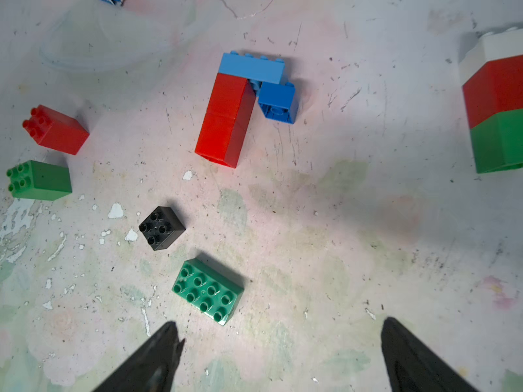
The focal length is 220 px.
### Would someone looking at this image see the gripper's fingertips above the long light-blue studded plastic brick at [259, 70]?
no

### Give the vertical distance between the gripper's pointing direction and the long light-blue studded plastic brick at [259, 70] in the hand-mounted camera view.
up: 0.099 meters

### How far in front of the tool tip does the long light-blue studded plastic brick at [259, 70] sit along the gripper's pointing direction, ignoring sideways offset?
0.177 meters

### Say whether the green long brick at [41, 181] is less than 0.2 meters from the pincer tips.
no

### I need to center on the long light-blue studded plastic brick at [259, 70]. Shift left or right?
left

